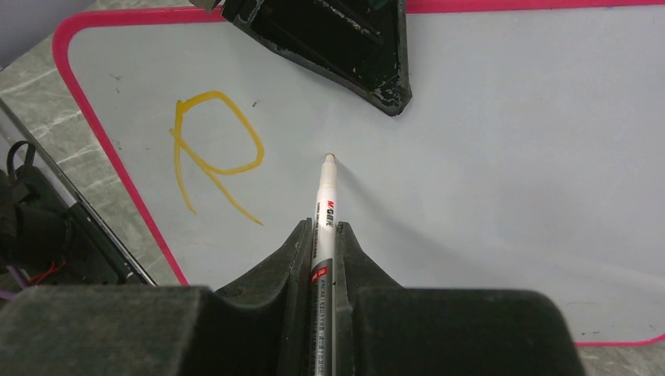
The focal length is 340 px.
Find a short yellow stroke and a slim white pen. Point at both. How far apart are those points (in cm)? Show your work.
Short yellow stroke: pixel (183, 106), depth: about 16.6 cm
Slim white pen: pixel (321, 277), depth: about 11.2 cm
Offset in the image plane: about 9.9 cm
Depth offset = 16.6 - 11.2 = 5.4 cm
Straight-line distance = sqrt(offset in the image plane^2 + depth offset^2) = sqrt(9.9^2 + 5.4^2) = 11.3 cm
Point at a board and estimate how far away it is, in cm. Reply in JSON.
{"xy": [502, 184], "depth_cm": 19.7}
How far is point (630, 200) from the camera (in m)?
0.204
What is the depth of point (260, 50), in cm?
14.8
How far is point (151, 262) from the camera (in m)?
0.377
